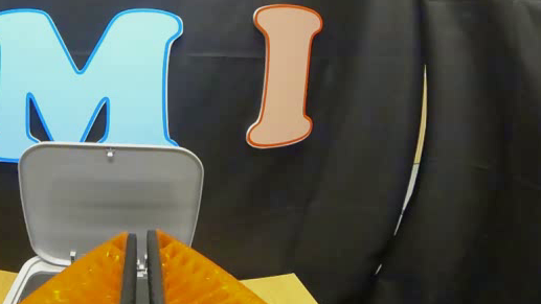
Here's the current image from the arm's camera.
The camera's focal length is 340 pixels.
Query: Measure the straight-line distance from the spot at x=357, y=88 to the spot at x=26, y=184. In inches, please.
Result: 24.5 in.
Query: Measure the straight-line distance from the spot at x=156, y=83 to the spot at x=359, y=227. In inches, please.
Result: 23.0 in.
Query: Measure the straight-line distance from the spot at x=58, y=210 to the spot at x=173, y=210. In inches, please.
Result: 4.9 in.
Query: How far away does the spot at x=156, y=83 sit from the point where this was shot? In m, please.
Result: 0.495 m.
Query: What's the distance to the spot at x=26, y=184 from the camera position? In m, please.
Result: 0.274 m.
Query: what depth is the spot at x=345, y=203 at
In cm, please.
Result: 75.3 cm.
